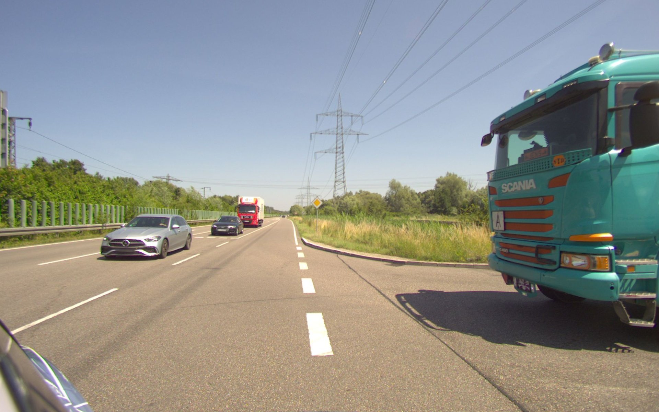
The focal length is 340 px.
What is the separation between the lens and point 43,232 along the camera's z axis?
16399mm

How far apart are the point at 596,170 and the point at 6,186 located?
24.0m

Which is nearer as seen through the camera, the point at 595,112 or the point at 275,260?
the point at 595,112

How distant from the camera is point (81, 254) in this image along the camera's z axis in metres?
12.3

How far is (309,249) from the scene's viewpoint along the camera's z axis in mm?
16409

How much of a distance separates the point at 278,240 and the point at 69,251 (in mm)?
11566

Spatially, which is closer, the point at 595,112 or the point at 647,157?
the point at 647,157

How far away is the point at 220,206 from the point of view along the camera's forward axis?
72.8 metres

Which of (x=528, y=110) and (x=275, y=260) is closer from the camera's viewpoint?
(x=528, y=110)

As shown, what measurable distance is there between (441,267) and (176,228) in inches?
367

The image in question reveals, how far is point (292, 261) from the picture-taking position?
11702mm

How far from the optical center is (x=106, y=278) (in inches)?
312

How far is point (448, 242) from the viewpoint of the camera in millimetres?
13013

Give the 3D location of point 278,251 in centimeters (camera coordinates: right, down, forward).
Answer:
(-200, 199, 1505)

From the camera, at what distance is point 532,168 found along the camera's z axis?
15.1 feet

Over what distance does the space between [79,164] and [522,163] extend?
89.8 metres

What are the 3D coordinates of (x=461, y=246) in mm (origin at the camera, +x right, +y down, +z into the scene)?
(5246, 1553, 13146)

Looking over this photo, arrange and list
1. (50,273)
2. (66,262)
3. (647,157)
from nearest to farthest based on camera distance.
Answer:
(647,157) → (50,273) → (66,262)

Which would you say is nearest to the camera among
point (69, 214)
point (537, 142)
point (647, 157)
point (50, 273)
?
point (647, 157)

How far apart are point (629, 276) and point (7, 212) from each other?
79.4 ft

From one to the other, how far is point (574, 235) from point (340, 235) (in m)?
17.2

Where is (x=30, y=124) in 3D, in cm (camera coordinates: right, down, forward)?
(-2273, -607, 2649)

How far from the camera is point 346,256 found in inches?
525
